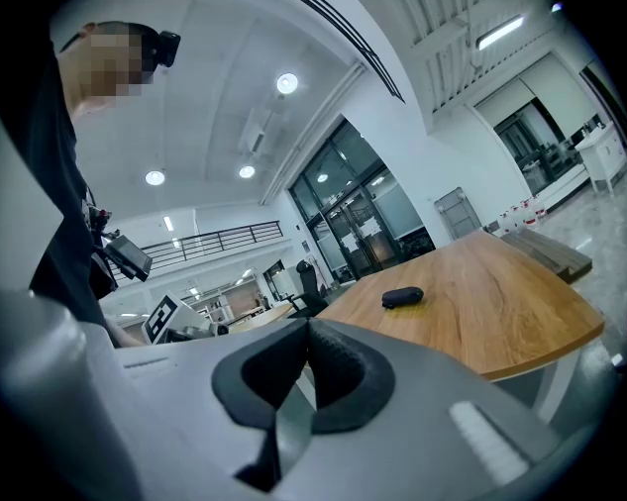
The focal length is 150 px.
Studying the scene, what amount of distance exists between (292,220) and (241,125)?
3489mm

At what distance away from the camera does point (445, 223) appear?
241.6 centimetres

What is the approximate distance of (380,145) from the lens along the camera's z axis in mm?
2829

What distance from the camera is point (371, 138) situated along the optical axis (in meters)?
2.894

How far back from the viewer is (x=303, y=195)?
5252 millimetres

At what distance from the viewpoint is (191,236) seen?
3988 mm

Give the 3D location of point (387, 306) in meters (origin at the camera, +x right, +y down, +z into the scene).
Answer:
(0.272, 0.206, 0.501)

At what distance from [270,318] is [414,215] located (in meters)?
3.632

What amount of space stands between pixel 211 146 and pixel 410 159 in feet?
16.564

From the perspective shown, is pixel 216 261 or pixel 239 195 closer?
pixel 216 261

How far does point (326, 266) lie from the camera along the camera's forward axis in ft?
17.153

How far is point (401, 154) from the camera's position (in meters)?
2.606

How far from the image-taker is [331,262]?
5.265 m

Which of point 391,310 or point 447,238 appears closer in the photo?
point 391,310

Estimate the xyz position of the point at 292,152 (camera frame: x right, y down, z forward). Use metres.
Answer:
(-0.637, -3.029, 4.103)

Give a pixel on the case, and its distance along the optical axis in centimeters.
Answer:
(402, 295), 45.1 centimeters

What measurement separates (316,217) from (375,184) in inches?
87.49

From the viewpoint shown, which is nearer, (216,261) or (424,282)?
(424,282)
